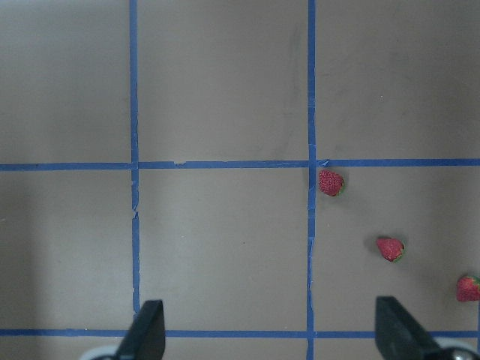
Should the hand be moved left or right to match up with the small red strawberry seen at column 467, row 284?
right
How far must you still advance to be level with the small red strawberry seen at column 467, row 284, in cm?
29.6 cm
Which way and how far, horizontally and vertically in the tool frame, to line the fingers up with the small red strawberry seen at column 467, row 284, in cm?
right by 28.8 cm, down by 11.2 cm
